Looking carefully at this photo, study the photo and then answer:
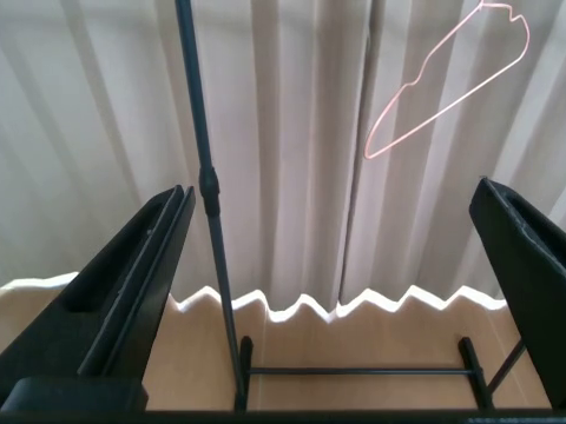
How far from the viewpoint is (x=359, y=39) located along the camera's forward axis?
818mm

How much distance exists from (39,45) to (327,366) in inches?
46.86

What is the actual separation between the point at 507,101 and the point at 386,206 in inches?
17.01

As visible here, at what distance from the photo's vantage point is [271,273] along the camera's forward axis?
1.30 m

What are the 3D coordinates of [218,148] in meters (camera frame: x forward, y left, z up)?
(1.028, 0.168, 0.168)

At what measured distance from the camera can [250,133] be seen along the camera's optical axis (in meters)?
1.00

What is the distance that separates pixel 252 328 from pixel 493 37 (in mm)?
1138

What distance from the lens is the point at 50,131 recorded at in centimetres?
105.1

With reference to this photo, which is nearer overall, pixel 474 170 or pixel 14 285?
pixel 474 170

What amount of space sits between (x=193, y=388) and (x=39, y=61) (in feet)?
3.27

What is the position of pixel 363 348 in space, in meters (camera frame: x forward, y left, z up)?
(1.318, -0.280, -0.470)

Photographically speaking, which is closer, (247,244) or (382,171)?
(382,171)

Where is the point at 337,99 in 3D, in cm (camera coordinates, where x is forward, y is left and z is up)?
(92.3, -13.3, 27.2)

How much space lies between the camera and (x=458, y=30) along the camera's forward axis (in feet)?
2.66

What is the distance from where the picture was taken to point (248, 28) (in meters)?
0.83

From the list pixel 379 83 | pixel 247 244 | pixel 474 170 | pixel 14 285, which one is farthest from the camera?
pixel 14 285

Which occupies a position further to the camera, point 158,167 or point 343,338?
point 343,338

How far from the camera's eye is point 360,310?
143.8 cm

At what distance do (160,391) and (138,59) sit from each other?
96.9cm

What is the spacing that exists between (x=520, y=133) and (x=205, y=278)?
1.11m

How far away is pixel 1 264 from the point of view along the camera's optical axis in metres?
1.44

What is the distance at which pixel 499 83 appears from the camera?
2.967 ft

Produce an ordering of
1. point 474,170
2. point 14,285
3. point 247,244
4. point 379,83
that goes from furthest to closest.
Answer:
1. point 14,285
2. point 247,244
3. point 474,170
4. point 379,83
